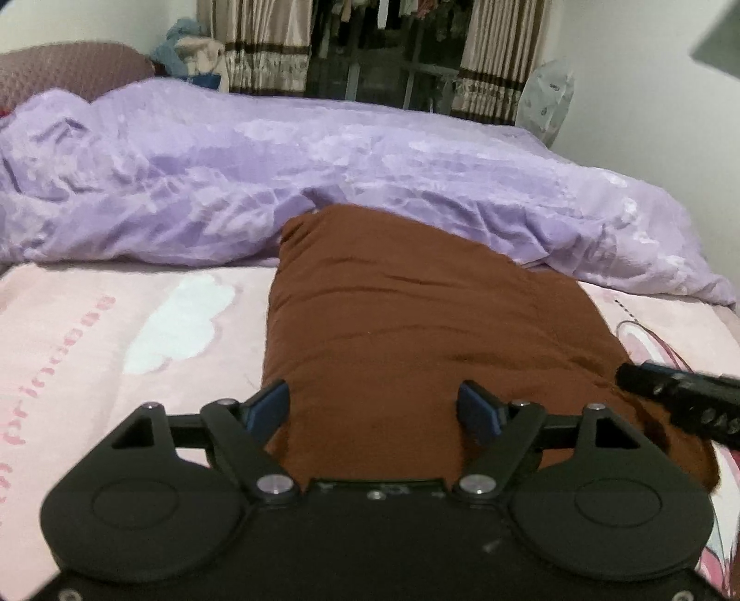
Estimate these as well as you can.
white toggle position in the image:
not in view
more distant of the surface at 536,199 / the surface at 375,366:
the surface at 536,199
the surface at 413,69 distance to camera:
2748 millimetres
pink bed sheet (x, y):
115,333
